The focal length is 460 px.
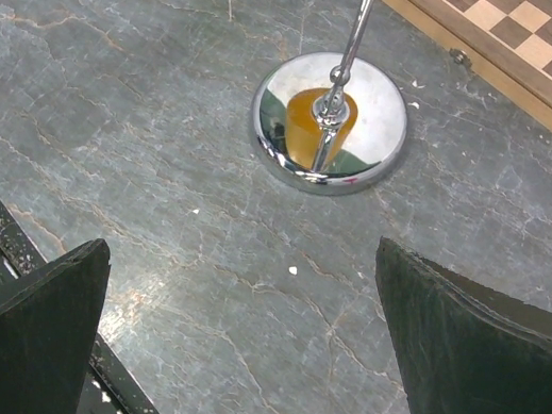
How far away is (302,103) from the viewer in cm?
42.0

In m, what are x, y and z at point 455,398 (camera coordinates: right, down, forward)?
(0.037, 0.039, 0.097)

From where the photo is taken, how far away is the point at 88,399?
34.0 centimetres

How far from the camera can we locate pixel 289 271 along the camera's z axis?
384 mm

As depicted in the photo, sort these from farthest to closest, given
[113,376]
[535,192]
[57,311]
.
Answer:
[535,192], [113,376], [57,311]

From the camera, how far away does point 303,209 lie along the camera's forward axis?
1.329 feet

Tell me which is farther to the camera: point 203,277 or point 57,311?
point 203,277

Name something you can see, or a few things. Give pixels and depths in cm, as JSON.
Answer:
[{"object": "bare table", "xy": [115, 98], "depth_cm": 44.0}]

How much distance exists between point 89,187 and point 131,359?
0.509 feet

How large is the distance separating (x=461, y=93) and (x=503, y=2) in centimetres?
10.6

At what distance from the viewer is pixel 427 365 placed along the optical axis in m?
0.112

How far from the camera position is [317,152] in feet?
1.322

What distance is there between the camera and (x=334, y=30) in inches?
18.92

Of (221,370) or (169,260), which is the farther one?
(169,260)

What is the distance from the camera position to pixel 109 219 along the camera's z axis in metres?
0.394

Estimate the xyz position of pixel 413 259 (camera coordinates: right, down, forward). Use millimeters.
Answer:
(35, 14, 123)

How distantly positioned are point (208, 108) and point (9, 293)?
0.364 meters

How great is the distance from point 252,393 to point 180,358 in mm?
61
